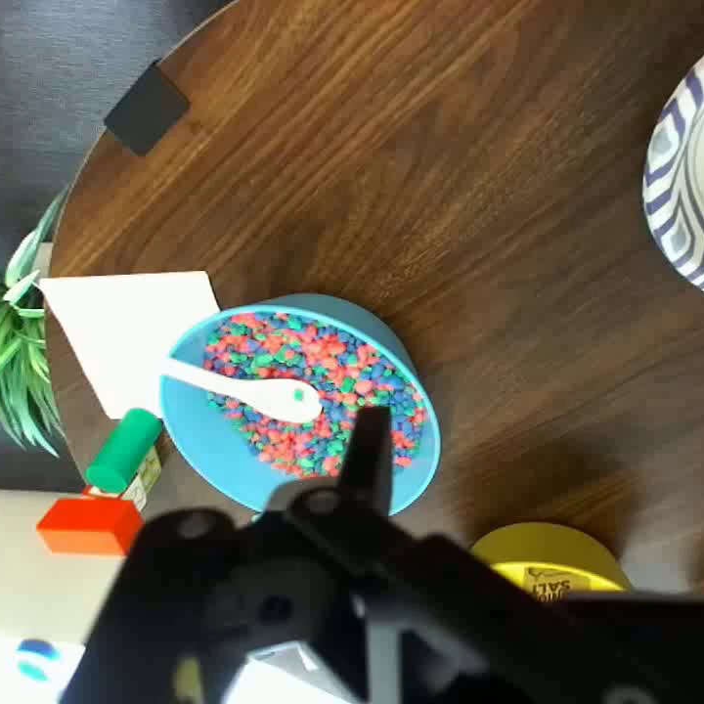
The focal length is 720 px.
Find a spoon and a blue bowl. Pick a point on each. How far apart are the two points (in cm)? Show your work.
Spoon: pixel (284, 399), depth ≈ 46.2 cm
Blue bowl: pixel (210, 443), depth ≈ 47.8 cm
Difference in the image plane ≈ 6.1 cm
Depth difference = 47.8 - 46.2 = 1.6 cm
Straight-line distance = √(difference in the image plane² + depth difference²) = √(6.1² + 1.6²) = 6.3 cm
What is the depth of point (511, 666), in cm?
7.4
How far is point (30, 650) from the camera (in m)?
1.181
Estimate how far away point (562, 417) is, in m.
0.489
